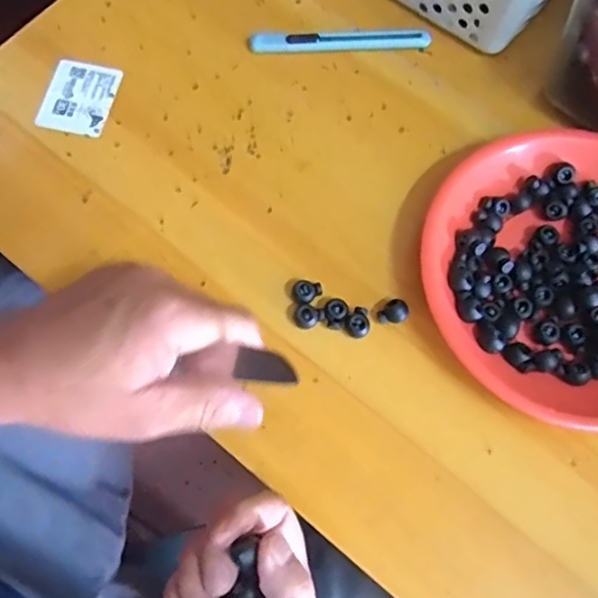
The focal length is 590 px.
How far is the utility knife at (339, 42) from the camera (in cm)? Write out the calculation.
Opposite edges: (248, 43), (431, 40)
Physical size across the view: about 13.9 cm
Apparent size = sqrt((431 - 248)^2 + (43 - 40)^2) = 183 px
Depth = focal length * physical size / apparent size = 590 * 13.9 / 183 = 44.8 cm
